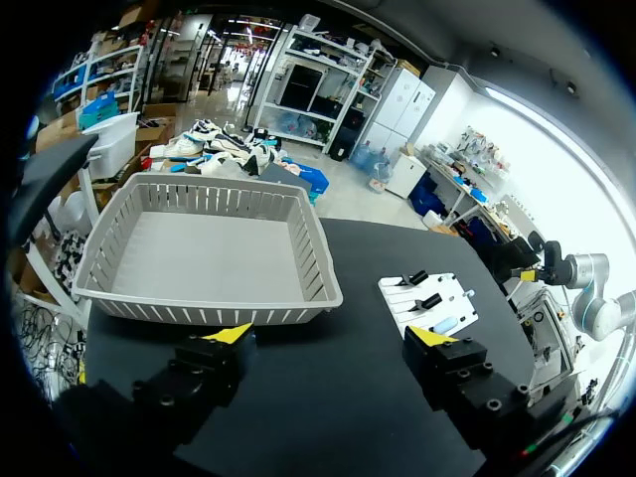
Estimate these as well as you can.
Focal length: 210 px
> If you stretched a string from the spot at (415, 210) straight to the spot at (252, 108), how long would it be in centimetres?
302 centimeters
> Work out how far the spot at (211, 144) is from the camera's viewpoint. Measure in centimetres.
80 centimeters
> Say whether the spot at (409, 147) sits closer to the lens than the spot at (338, 358) does.
nope
> Using depth, how far is the spot at (211, 144) from the spot at (338, 358) in centimetres?
104 centimeters
> Let me know the depth of the spot at (415, 210). Measure in centimetres.
293 centimeters
> distance from camera to the spot at (350, 293) in centimetres?
36 centimeters
> Please give distance of the spot at (350, 293) from the spot at (333, 184). Measure in centimetres.
224 centimeters
